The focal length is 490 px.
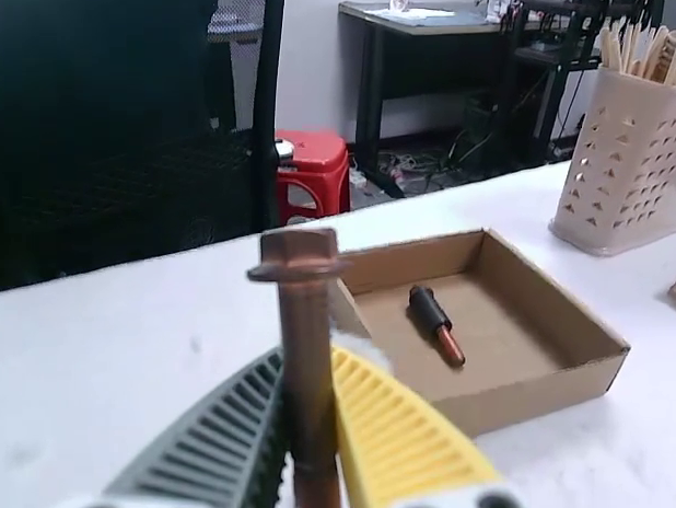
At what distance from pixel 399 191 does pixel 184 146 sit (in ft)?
4.927

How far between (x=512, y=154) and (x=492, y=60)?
48.7 centimetres

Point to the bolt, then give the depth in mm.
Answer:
(306, 306), 93 mm

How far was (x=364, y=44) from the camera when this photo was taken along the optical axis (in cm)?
221.6

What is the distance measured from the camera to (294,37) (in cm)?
213.7

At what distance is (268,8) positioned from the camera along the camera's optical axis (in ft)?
2.402

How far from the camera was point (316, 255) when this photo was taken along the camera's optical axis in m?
0.093

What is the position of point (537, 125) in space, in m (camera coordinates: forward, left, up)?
(2.012, -0.811, 0.522)

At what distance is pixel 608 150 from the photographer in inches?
17.23

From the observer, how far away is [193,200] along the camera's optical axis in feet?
2.638

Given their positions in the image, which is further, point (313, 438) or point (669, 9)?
point (669, 9)

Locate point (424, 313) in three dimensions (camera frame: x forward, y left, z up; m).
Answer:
(0.377, -0.066, -0.046)

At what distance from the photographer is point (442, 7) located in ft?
7.377

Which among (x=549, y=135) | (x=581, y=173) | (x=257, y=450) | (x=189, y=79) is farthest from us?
(x=549, y=135)

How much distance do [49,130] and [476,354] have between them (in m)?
0.624

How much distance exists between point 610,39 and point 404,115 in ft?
6.924

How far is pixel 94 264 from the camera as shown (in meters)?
0.778

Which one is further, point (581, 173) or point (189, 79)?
point (189, 79)
